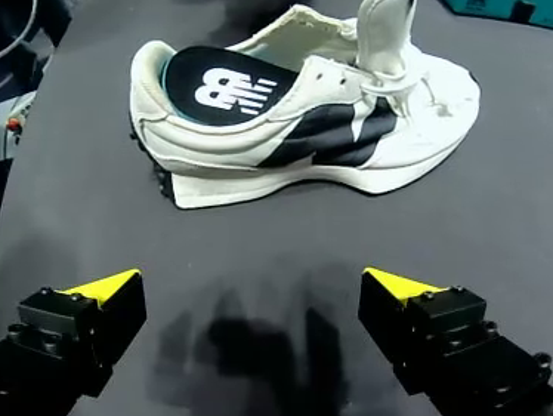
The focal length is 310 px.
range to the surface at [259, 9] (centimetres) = 34
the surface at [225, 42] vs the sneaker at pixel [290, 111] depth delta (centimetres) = 15
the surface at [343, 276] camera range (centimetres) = 22
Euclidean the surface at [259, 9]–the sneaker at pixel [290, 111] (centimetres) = 27
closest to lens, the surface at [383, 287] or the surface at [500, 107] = surface at [383, 287]
